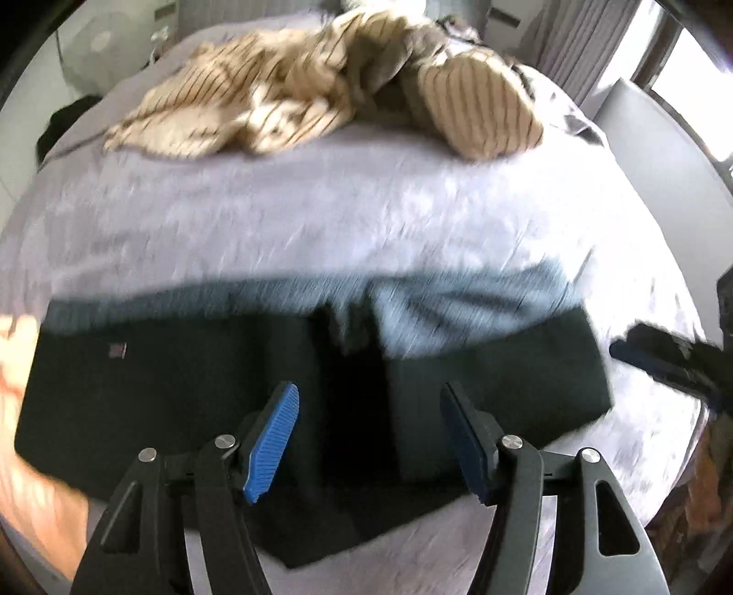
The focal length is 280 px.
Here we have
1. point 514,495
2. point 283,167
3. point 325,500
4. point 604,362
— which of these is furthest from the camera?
point 283,167

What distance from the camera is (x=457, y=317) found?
230mm

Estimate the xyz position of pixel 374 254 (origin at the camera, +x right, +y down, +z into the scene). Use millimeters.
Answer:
(5, -51, 245)

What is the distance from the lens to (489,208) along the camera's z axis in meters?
0.287

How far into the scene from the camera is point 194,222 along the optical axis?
9.23 inches

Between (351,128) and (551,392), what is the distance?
0.407 m

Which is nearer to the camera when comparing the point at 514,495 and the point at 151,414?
the point at 514,495

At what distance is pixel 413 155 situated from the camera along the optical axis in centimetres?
32.0

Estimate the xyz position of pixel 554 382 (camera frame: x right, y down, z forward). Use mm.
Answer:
(166, 63, 211)

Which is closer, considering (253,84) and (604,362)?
(604,362)

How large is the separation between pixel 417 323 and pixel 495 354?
7.4cm

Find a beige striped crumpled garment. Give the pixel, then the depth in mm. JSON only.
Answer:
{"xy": [284, 100], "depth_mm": 307}

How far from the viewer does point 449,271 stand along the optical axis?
0.245 meters

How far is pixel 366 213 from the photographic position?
263 mm

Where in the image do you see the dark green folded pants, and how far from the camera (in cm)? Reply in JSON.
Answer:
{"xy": [192, 389], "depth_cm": 17.1}

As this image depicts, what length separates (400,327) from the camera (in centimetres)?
21.7

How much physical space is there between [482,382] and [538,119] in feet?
1.076

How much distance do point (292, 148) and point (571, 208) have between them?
0.403m

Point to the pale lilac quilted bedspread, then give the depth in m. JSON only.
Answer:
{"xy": [320, 219], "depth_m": 0.253}

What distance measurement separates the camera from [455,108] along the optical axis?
277 mm
